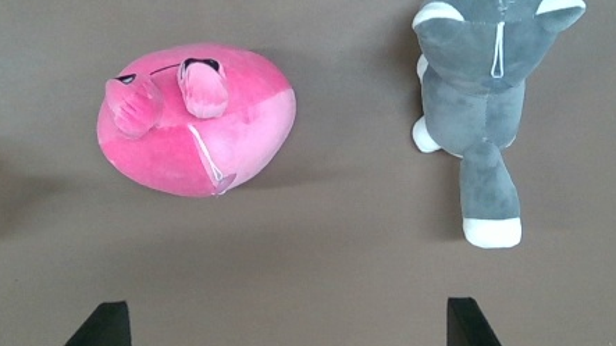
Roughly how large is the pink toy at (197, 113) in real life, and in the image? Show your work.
Real span ≈ 14.5 cm
Endpoints: (178, 193), (214, 43)
Span in the image = √((214 − 178)² + (193 − 43)²) = 154 px
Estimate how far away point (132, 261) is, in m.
0.614
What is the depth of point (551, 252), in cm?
60.1
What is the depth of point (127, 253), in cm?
61.3
